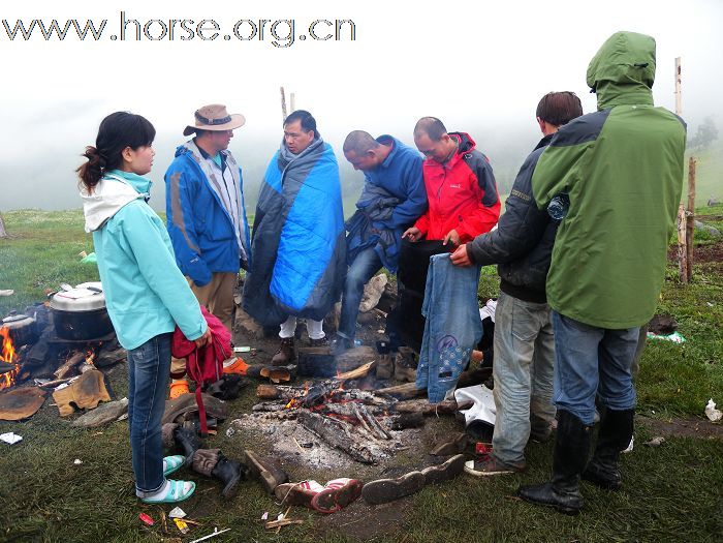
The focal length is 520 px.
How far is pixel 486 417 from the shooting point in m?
4.23

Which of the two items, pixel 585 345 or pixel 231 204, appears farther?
pixel 231 204

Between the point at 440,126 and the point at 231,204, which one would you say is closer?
the point at 440,126

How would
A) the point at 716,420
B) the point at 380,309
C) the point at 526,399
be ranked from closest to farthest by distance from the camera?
the point at 526,399 < the point at 716,420 < the point at 380,309

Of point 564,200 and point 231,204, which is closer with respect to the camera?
point 564,200

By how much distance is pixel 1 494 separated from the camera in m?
3.59

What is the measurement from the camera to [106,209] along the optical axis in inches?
119

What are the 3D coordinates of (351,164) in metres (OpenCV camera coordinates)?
(-0.11, -1.20, 5.85)

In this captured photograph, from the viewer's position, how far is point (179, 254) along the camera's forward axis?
17.2 feet

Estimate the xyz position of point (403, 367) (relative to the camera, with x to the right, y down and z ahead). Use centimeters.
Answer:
(44, 101, 547)

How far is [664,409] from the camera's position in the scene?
4648 mm

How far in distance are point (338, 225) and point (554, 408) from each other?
3.00 metres

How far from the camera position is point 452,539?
3080 millimetres

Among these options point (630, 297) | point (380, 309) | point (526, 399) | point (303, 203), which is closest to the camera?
point (630, 297)

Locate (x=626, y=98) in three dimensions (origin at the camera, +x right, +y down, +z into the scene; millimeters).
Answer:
(1453, -946, 2855)

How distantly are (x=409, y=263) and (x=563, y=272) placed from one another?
8.68ft

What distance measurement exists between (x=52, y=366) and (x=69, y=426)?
1501 millimetres

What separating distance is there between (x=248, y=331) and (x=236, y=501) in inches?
134

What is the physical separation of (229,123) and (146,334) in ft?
9.87

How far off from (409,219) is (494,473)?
2844mm

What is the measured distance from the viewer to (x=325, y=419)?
14.4 ft

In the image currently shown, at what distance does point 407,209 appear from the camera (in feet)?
18.5

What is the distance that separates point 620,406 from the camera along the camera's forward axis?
3.33 meters
